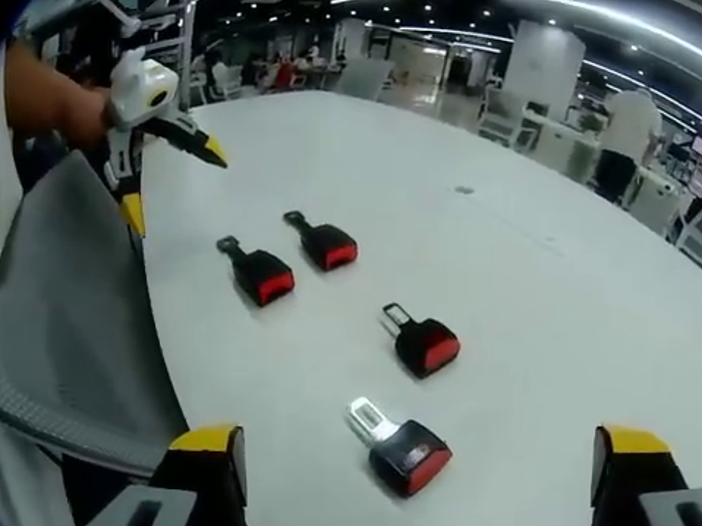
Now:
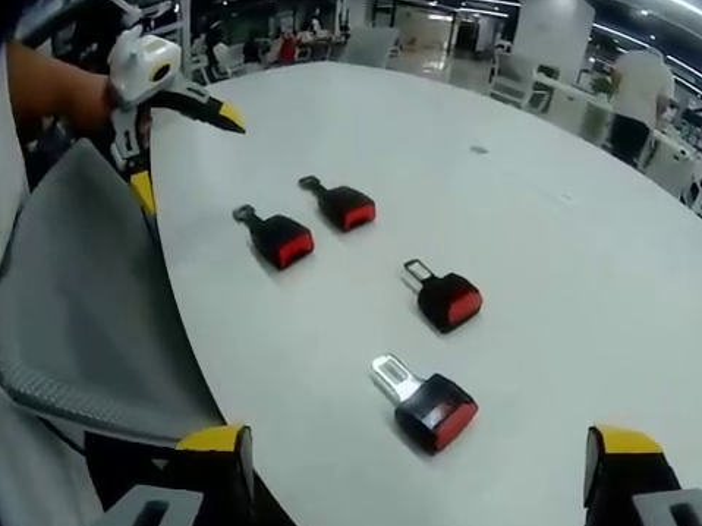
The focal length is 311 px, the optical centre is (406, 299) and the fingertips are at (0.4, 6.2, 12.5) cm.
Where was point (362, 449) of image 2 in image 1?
[337, 489]
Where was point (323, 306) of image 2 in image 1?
[301, 346]
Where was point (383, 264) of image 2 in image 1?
[362, 306]
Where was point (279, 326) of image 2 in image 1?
[257, 362]
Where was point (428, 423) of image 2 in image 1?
[401, 468]
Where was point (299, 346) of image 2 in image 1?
[277, 384]
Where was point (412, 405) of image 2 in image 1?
[386, 449]
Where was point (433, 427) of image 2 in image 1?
[406, 471]
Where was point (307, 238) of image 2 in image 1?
[287, 276]
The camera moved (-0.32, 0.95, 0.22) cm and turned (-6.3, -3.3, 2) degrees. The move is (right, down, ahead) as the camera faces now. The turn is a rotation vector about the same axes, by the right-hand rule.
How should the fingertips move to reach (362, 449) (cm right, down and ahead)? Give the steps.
In image 1: (337, 489)
Lens distortion: too large to triangulate
Depth by eye: about 21.2 cm
Right of the camera: about -3.3 cm
Down from the camera: about 11.2 cm
From the fingertips = (right, down, depth) - fingertips = (-3.3, 11.2, 21.2) - (0.4, 6.2, 12.5) = (-3.7, 5.0, 8.7) cm
Between the fingers? no
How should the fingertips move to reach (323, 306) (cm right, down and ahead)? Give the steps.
In image 1: (301, 346)
Lens distortion: small
Without the rotation = (301, 346) rotated by (6.3, 3.3, -2) degrees = (323, 314)
Disparity in y = 314 - 306 = 8 px, too small to triangulate
Depth by eye: about 29.7 cm
Right of the camera: about -8.2 cm
Down from the camera: about 0.8 cm
From the fingertips = (right, down, depth) - fingertips = (-8.2, 0.8, 29.7) - (0.4, 6.2, 12.5) = (-8.6, -5.4, 17.2) cm
Between the fingers? no
